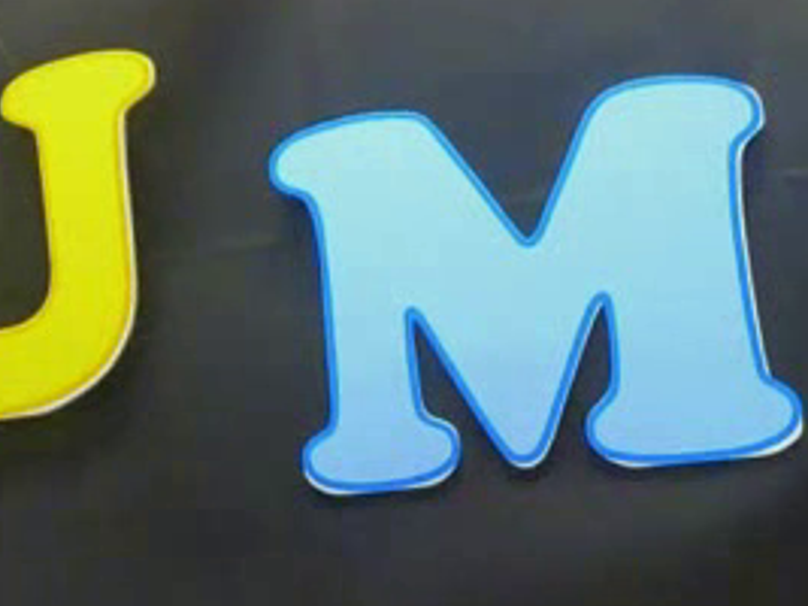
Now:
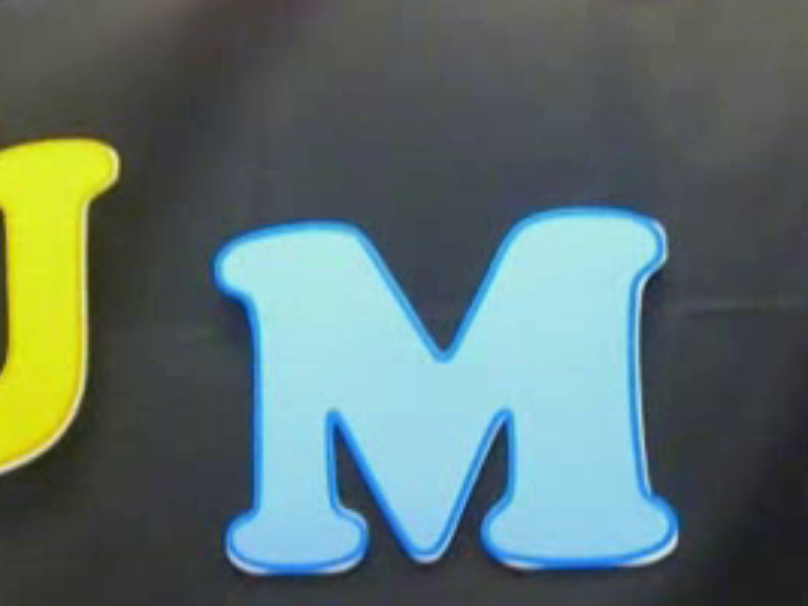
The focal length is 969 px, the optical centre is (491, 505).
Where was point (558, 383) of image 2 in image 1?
[658, 260]
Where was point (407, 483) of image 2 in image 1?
[499, 383]
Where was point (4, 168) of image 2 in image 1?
[32, 87]
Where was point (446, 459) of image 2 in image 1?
[541, 353]
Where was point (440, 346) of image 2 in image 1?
[524, 231]
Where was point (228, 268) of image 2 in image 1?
[284, 167]
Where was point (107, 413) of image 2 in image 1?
[163, 336]
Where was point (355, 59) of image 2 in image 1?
out of view
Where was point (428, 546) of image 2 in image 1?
[528, 451]
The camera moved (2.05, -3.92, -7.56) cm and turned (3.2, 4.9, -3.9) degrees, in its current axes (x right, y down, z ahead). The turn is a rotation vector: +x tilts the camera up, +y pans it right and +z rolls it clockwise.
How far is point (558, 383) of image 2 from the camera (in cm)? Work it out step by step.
Same point in image 1: (658, 260)
Lens distortion: too large to triangulate
Depth by eye ~ 74.6 cm
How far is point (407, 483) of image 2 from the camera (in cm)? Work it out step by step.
Same point in image 1: (499, 383)
Lens distortion: too large to triangulate
Depth by eye ~ 75.4 cm
